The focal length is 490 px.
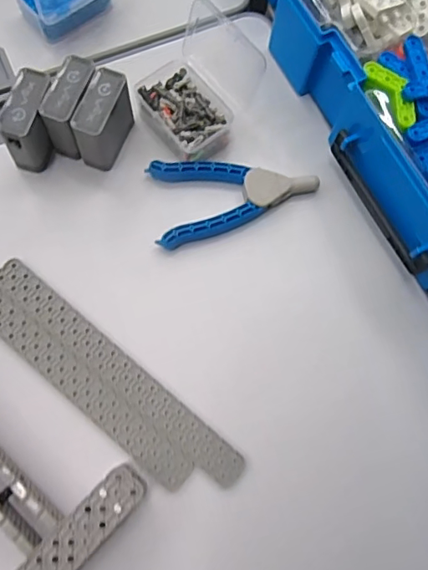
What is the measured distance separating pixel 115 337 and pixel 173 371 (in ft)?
0.160

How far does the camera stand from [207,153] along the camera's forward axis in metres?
0.393

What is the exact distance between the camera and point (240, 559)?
1.027 feet

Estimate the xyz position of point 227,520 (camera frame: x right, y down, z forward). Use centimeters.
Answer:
(0.9, 15.8, 31.9)

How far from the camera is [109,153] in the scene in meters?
0.379

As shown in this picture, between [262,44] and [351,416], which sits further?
[262,44]

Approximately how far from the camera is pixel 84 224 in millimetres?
377

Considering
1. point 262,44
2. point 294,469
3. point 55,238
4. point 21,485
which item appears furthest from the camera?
point 262,44

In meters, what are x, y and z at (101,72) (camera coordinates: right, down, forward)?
(-0.083, -0.155, 0.360)

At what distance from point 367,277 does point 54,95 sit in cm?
26.8

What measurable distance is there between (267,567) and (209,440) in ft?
0.289

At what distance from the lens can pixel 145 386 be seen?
1.116 ft

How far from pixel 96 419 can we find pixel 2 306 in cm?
10.8

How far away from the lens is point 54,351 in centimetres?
34.3

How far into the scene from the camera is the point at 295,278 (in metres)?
0.379

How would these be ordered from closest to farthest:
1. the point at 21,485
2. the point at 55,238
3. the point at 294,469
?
the point at 21,485 < the point at 294,469 < the point at 55,238

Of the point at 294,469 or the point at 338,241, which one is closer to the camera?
the point at 294,469

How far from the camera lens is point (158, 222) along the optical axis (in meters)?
0.383

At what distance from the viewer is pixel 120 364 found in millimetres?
344

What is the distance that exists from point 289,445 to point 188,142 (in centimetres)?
23.7

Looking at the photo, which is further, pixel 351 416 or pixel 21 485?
pixel 351 416

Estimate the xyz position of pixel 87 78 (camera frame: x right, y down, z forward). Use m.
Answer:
(-0.093, -0.151, 0.360)

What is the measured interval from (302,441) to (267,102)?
0.275m
